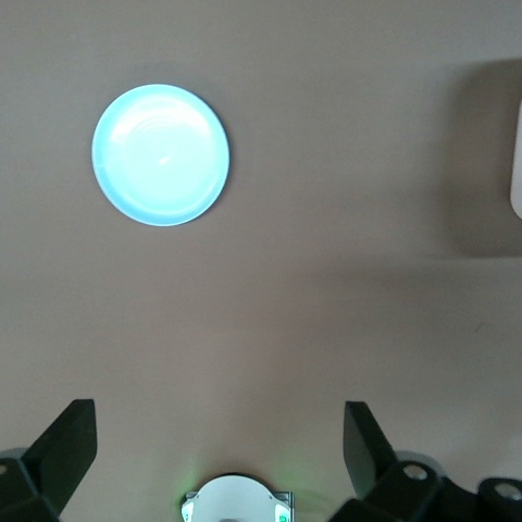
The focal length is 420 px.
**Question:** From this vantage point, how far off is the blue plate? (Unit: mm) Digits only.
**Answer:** 574

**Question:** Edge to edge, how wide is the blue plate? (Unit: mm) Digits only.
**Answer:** 185

